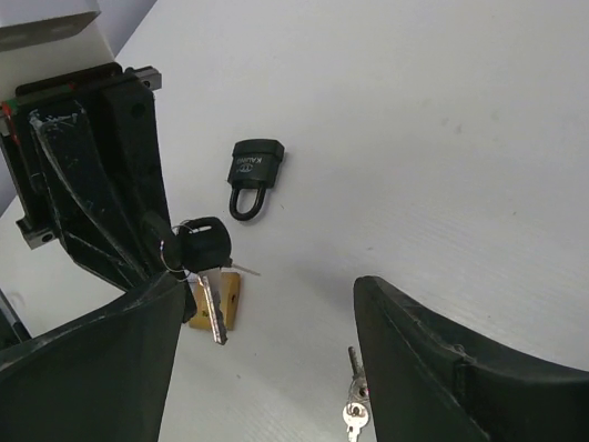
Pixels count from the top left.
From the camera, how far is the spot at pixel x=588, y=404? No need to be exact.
around 45 millimeters
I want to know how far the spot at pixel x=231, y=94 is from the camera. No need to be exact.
around 560 millimeters
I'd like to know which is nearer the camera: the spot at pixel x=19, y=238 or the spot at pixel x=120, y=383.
the spot at pixel x=120, y=383
